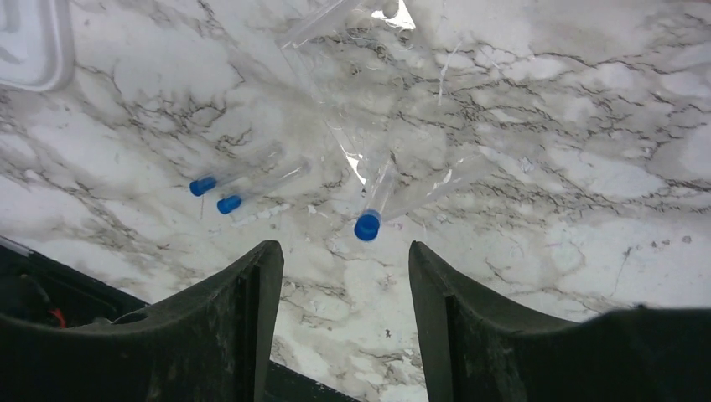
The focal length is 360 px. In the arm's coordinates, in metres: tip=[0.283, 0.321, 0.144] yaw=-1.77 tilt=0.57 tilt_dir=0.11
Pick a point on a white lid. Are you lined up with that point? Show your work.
White lid: pixel (35, 23)
Where the gripper would land: (367, 205)
Gap right in the picture ~ -0.251 m
Gap up in the picture ~ 0.107 m
Picture right, in the arm's axes = (cos(yaw), sin(yaw)) = (cos(-1.77), sin(-1.77)) = (-0.198, -0.980)
Picture up, in the arm's axes = (-sin(yaw), cos(yaw)) = (0.980, -0.198)
Move = gap right * picture right + gap up * picture up = -0.251 * (-0.198, -0.980) + 0.107 * (0.980, -0.198) = (0.155, 0.225) m
Goal = tip + move = (0.283, 0.321) + (0.155, 0.225) = (0.438, 0.546) m
Length of the move = sqrt(0.155**2 + 0.225**2) = 0.273 m
Lined up (within 0.02 m)? 0.273 >= 0.02, so no
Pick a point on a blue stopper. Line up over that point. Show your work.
Blue stopper: pixel (200, 186)
Where the gripper would land: (367, 205)
Gap right in the picture ~ -0.146 m
Gap up in the picture ~ -0.014 m, after correcting for the viewing angle (in raw pixels, the point is above the landing spot)
Picture right, in the arm's axes = (cos(yaw), sin(yaw)) = (cos(-1.77), sin(-1.77)) = (-0.198, -0.980)
Picture up, in the arm's axes = (-sin(yaw), cos(yaw)) = (0.980, -0.198)
Move = gap right * picture right + gap up * picture up = -0.146 * (-0.198, -0.980) + (-0.014) * (0.980, -0.198) = (0.015, 0.146) m
Goal = tip + move = (0.283, 0.321) + (0.015, 0.146) = (0.298, 0.467) m
Length of the move = sqrt(0.015**2 + 0.146**2) = 0.147 m
Lined up to begin with (within 0.02 m)? 0.147 >= 0.02, so no
